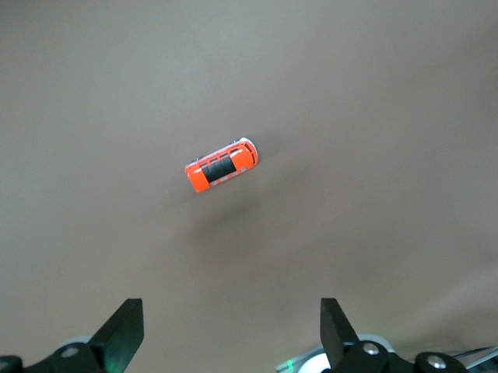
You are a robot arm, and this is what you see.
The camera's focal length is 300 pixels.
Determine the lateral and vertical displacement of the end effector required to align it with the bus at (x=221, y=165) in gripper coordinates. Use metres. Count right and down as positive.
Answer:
[-0.039, -0.072]
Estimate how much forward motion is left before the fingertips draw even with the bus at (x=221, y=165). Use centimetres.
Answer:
33.3
